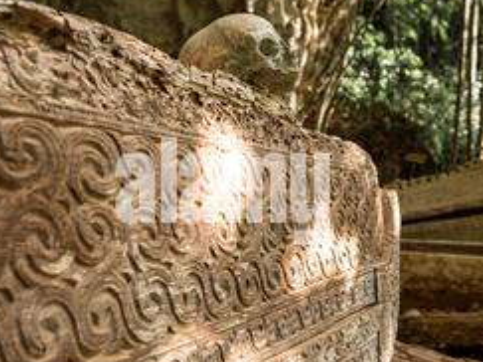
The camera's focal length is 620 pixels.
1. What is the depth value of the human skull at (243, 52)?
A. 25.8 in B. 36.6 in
B
